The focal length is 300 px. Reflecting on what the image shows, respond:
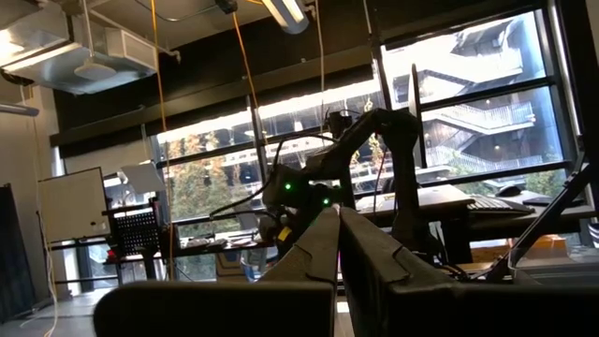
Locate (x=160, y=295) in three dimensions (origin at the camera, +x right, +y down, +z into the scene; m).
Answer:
(-0.017, 0.015, 0.036)

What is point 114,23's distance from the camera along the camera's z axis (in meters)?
2.84

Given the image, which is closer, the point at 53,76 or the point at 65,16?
the point at 65,16

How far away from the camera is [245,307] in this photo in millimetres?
36

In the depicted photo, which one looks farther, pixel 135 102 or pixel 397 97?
pixel 135 102

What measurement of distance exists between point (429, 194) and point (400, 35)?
7.341ft

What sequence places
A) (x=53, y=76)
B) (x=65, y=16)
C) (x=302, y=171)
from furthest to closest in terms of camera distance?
(x=53, y=76)
(x=65, y=16)
(x=302, y=171)

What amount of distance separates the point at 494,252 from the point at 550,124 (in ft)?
8.45

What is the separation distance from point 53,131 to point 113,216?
2422 mm

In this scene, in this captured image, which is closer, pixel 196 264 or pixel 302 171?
pixel 302 171

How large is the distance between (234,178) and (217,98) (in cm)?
88.0

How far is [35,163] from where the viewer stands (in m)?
3.74

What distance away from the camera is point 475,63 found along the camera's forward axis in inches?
114.56

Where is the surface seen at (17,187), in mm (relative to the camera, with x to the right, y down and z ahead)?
(-3429, 195, 3608)

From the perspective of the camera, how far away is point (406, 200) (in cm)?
69.6

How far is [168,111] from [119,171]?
944 mm

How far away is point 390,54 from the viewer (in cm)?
305.1

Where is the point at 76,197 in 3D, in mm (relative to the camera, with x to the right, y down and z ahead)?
(-2602, 294, 3452)

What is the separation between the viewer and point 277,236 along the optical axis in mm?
542

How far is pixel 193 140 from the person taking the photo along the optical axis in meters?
3.42

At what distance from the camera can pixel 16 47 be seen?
9.033 feet

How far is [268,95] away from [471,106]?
204.6cm

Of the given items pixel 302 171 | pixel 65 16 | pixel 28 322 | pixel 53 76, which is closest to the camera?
pixel 302 171
